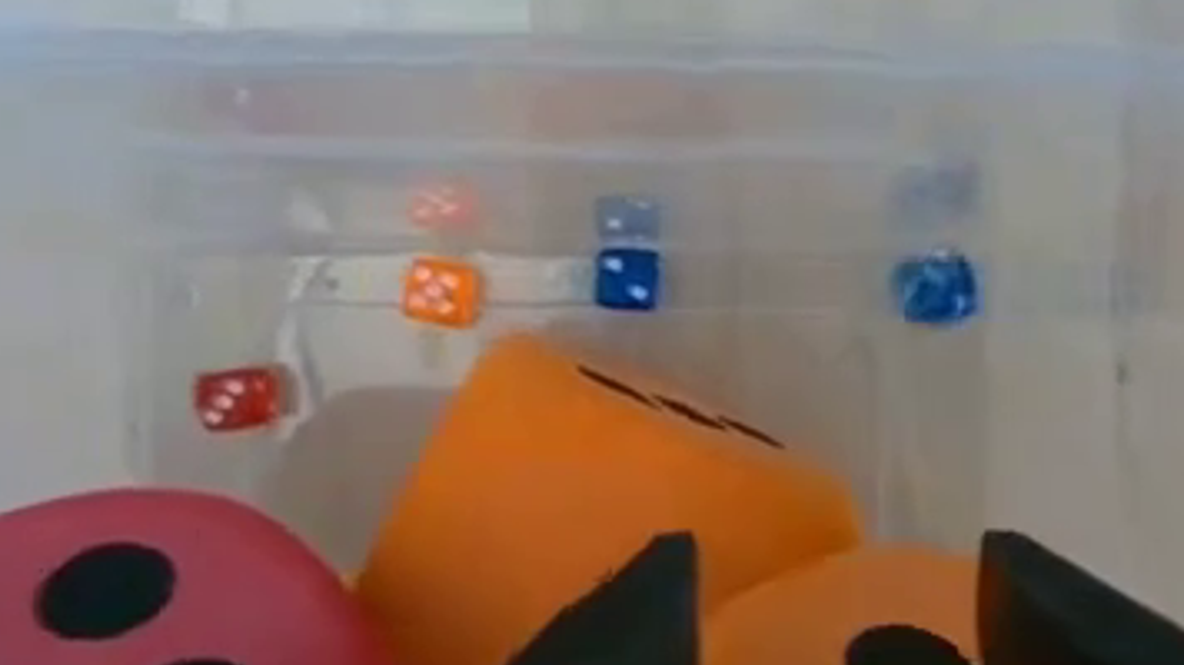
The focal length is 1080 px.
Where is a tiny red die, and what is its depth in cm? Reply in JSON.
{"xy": [241, 397], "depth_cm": 25.3}
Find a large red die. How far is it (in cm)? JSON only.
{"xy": [114, 646], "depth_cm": 13.6}
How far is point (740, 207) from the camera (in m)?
0.260
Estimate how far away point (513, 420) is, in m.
0.184
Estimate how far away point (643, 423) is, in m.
0.187
